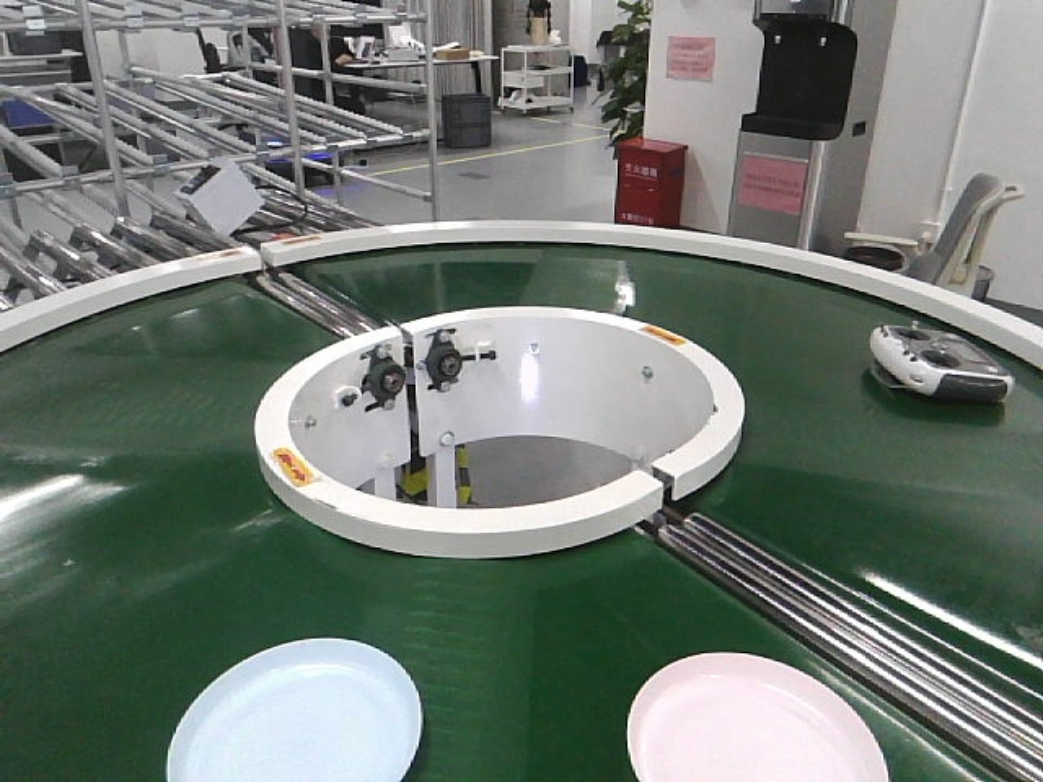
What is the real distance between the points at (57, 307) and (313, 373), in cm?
56.2
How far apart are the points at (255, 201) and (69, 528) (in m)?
1.383
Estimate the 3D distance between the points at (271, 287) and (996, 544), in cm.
133.3
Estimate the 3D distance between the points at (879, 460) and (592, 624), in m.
0.480
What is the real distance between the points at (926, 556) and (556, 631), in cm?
40.3
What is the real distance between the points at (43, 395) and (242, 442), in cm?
36.0
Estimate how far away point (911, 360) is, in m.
1.131
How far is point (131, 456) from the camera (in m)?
1.001
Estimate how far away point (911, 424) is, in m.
1.083
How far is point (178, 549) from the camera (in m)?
0.852
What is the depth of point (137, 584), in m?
0.791
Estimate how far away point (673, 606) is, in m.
0.757
